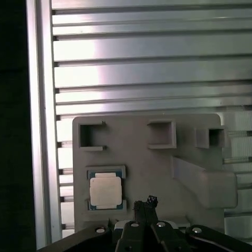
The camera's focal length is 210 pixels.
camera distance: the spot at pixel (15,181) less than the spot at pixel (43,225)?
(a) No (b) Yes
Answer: a
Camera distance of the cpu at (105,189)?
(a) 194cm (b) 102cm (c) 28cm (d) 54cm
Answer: c
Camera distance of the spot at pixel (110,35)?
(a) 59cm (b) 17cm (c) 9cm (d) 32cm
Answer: d
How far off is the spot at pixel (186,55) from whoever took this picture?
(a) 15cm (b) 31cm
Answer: b
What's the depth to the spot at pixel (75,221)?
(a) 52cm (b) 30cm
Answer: b
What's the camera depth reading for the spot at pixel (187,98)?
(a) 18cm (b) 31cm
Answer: b
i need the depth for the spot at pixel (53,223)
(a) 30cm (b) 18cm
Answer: a
